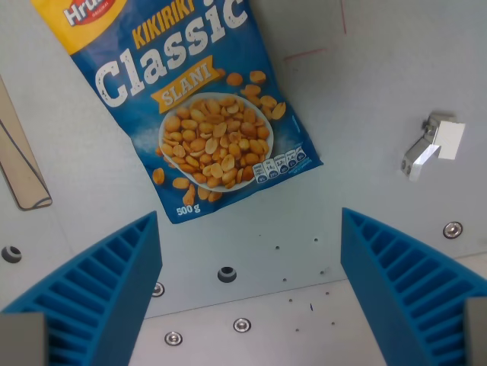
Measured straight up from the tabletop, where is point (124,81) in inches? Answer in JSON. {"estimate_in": 1.3}
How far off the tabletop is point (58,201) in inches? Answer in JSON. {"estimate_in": 0.0}
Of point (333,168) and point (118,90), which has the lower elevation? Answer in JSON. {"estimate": "point (333,168)"}
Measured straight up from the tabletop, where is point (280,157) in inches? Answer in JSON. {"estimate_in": 1.0}
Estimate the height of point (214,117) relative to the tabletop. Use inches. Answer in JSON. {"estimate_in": 1.4}
